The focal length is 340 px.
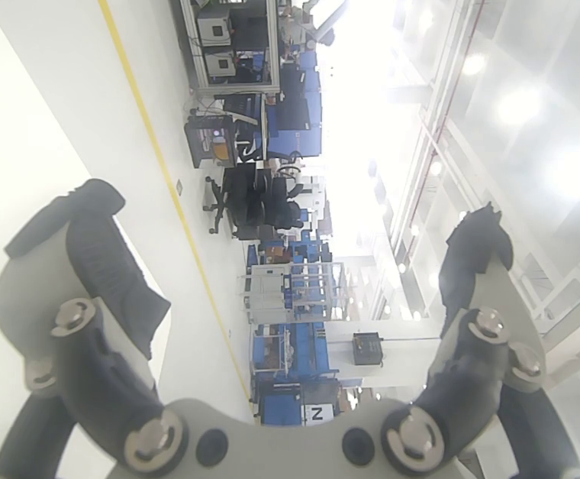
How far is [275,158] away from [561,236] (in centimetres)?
401.7

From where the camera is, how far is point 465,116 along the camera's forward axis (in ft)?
19.82

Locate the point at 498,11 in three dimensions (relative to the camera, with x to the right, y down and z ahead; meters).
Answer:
(3.280, -3.597, 4.934)

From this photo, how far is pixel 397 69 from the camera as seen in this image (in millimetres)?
6635

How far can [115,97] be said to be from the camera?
6.284 feet

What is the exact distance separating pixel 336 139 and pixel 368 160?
0.97m

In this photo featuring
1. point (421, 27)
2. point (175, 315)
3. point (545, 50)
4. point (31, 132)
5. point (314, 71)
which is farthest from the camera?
point (421, 27)

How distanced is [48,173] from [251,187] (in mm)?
3904

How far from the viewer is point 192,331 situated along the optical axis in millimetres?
3331

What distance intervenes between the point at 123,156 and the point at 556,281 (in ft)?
18.25

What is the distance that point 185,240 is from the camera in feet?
10.20

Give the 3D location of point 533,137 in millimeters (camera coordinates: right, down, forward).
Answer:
(3479, -1484, 4684)

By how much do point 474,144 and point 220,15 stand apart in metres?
5.01

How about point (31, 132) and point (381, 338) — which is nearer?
point (31, 132)

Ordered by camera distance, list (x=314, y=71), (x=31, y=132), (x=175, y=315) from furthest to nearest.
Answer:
(x=314, y=71) → (x=175, y=315) → (x=31, y=132)

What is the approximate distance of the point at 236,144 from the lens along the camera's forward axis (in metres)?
3.54

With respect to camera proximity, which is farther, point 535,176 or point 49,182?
point 535,176

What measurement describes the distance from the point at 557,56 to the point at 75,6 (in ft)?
17.40

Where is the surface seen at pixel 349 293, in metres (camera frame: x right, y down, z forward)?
(1.394, 1.183, 8.041)

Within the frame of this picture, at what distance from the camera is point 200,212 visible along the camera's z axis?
3.53 metres

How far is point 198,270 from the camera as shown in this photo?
3496 millimetres

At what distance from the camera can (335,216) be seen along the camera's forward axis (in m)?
7.65

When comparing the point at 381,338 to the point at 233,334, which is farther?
the point at 381,338
